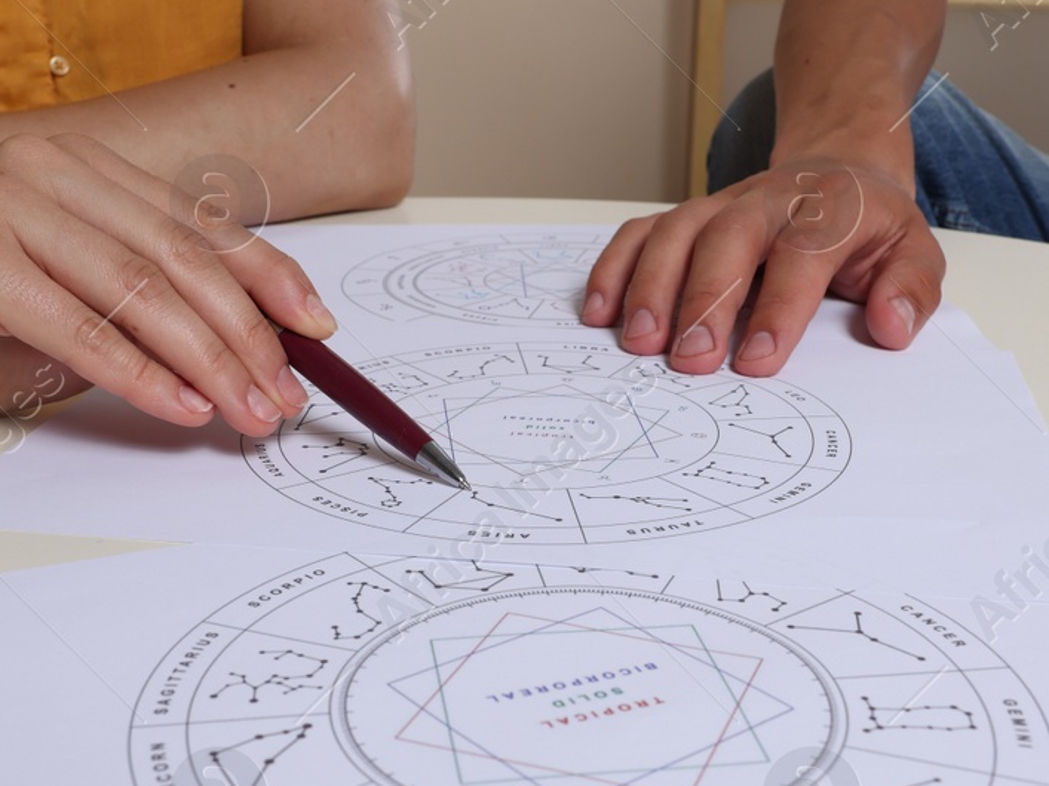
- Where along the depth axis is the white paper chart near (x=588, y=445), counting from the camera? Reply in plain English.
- 49.8 cm.
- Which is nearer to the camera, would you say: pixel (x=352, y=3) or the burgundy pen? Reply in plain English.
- I'd say the burgundy pen.
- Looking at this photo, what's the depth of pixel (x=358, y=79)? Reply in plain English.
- Around 73.6 cm.
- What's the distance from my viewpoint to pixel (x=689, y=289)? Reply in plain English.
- 57.2 cm.
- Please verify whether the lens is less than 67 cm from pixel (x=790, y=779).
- yes
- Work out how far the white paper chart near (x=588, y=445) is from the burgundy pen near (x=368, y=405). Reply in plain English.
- approx 6.3 cm
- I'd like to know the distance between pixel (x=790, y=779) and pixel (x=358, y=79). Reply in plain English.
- Around 47.1 cm, point to point.
